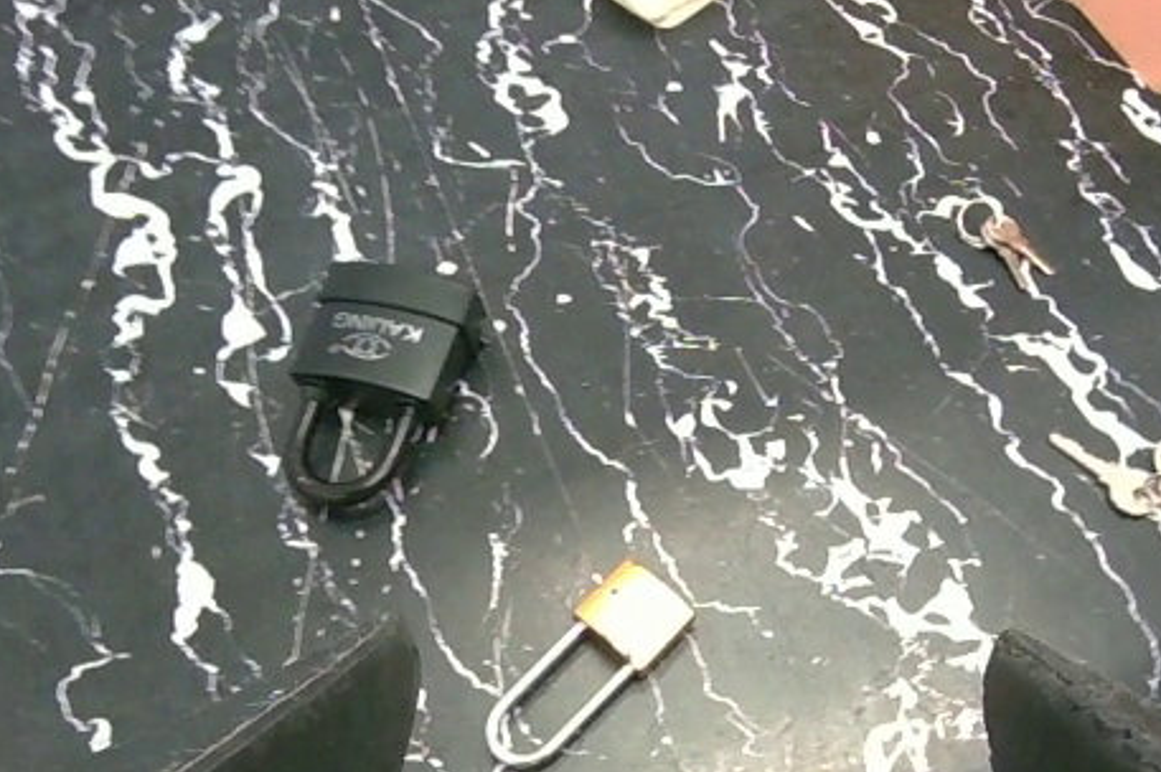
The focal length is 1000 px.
### If a strip of tape covers one side edge of the picture far enough to hide the black padlock near x=395, y=339 but not the small brass padlock near x=636, y=613, which edge is it on: right or left? Return JSON.
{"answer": "left"}

### Scanning the photo from the right edge inward, does the key near x=1126, y=486 show up earlier than the black padlock near x=395, y=339? Return JSON.
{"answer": "yes"}

### If the picture were rotated 90 degrees to the left, would the small brass padlock near x=636, y=613 sit below or above the key near x=1126, y=486? Return JSON.
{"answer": "below"}

